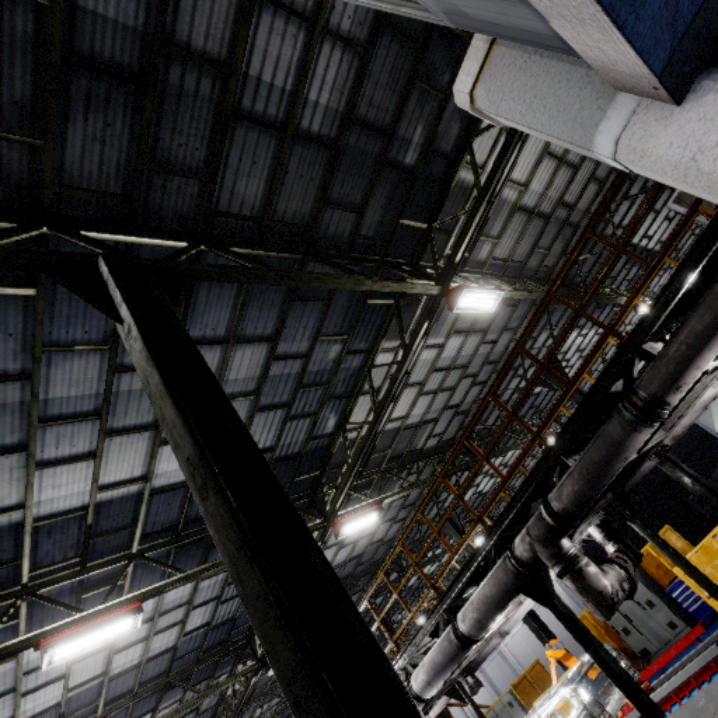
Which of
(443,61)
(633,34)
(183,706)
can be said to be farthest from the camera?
(183,706)

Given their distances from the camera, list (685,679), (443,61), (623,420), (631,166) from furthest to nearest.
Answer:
(685,679), (443,61), (623,420), (631,166)

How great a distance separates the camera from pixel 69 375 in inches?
285

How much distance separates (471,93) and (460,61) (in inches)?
214

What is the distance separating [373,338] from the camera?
36.1 feet

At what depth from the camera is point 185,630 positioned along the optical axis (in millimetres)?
14456

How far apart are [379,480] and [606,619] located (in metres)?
9.80

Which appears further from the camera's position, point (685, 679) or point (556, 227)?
point (556, 227)

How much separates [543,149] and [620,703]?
11.5m

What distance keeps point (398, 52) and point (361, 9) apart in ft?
3.04

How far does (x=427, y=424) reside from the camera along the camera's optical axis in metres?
15.7

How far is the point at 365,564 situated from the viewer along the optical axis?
814 inches

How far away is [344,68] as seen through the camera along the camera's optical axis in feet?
21.5

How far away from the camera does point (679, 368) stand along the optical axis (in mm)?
4898

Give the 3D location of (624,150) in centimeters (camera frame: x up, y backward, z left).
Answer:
(124, -250, -159)

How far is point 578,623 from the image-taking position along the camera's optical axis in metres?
6.69

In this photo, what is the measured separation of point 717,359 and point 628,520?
4496 millimetres

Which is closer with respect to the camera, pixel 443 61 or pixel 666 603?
pixel 443 61

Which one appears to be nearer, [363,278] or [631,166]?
[631,166]

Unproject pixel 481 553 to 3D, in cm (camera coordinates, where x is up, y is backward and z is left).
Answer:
(-337, -788, -218)

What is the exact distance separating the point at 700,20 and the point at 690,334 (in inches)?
151

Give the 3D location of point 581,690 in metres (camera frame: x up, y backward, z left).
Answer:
(-5.86, -7.99, -3.98)

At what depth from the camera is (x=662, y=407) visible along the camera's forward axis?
16.8 feet
